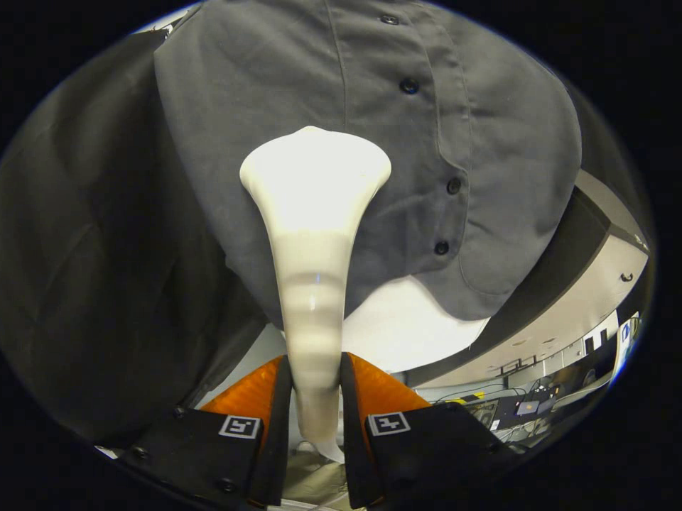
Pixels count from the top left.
### Report the depth value at the garment steamer seen at 312,234. Report lengths in cm.
about 13.0 centimeters

### i need the depth for the grey shirt seen at 280,92
Report lengths in cm.
about 13.3 centimeters

### Out of the spot at pixel 274,378 and the spot at pixel 398,306, which is closer in?
the spot at pixel 274,378

### How far back from the lens is the spot at pixel 491,313, in cm?
about 27.7 centimeters

### I want to know how far the spot at pixel 304,303 is from the camera. Report lengths in cm.
about 12.3 centimeters

